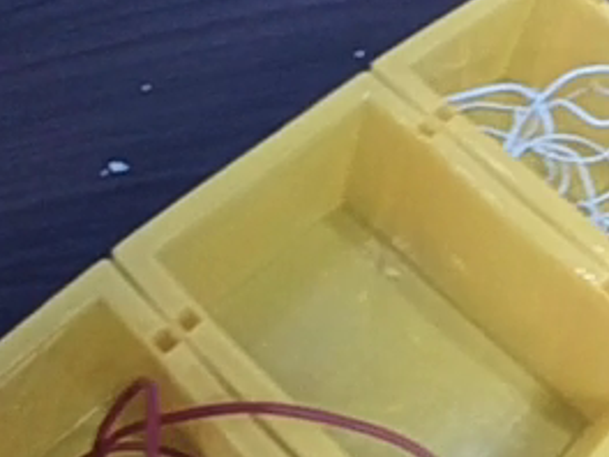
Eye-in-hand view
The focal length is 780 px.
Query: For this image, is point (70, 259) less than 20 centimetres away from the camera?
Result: no
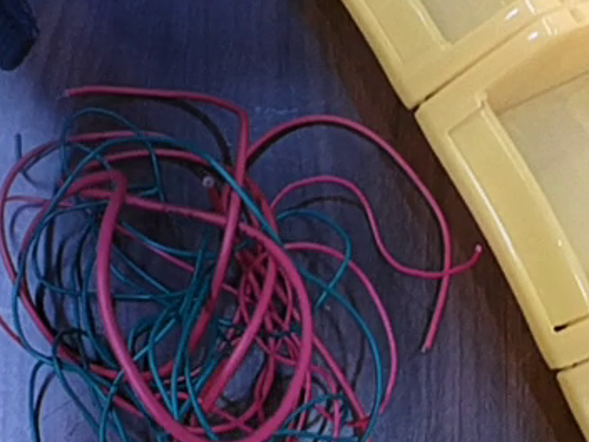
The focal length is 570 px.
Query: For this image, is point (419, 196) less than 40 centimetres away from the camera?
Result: yes
